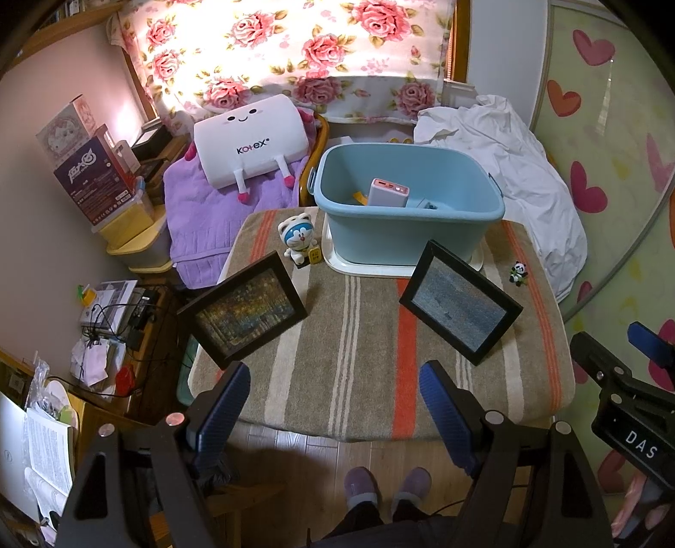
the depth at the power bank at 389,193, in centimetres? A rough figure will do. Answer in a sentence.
Seen from the camera, the power bank at 389,193 lies at a depth of 46 centimetres.
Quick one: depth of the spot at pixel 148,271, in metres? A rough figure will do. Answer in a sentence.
Relative to the camera, the spot at pixel 148,271 sits at a depth of 0.93 metres.
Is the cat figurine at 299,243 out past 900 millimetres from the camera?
Nope
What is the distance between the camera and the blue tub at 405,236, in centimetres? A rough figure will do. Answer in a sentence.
Relative to the camera, the blue tub at 405,236 sits at a depth of 43 centimetres.
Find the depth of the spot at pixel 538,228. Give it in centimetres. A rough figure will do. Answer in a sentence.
From the viewpoint of this photo, the spot at pixel 538,228 is 68 centimetres away.
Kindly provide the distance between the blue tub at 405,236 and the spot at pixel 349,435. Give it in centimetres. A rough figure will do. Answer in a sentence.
The straight-line distance between the blue tub at 405,236 and the spot at pixel 349,435 is 33 centimetres.
